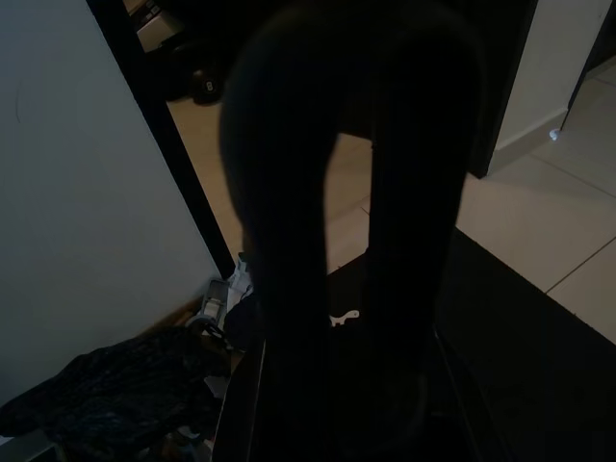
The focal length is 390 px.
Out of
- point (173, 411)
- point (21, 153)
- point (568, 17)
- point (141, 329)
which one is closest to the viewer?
point (21, 153)

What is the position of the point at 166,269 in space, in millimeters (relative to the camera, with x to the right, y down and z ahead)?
(-238, 71, 655)

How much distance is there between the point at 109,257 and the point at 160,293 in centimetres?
12.3

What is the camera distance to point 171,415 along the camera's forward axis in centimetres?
57.2

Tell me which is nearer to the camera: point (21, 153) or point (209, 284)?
point (21, 153)

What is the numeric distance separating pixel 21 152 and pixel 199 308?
0.387 meters

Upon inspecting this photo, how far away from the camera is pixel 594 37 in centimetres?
95.8

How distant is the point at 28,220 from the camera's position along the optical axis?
19.40 inches

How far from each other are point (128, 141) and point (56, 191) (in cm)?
10.9

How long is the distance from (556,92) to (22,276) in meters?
1.215

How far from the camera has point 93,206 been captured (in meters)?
0.530

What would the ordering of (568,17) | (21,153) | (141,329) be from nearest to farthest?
1. (21,153)
2. (141,329)
3. (568,17)

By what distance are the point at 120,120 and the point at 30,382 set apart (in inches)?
17.80

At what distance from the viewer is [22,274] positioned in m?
0.523

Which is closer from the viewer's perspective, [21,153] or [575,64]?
[21,153]

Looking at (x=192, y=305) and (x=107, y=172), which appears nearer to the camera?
(x=107, y=172)

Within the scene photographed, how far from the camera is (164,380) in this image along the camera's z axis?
597mm

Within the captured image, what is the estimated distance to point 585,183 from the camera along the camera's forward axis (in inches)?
38.84

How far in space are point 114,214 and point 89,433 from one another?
0.309 meters

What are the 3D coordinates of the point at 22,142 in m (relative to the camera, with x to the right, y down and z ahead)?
(-0.328, -0.097, 0.448)

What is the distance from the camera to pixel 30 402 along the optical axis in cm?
57.8

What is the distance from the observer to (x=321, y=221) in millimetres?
72

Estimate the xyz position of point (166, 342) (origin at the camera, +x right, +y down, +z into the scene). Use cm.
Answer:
(-22.8, 18.7, 63.2)
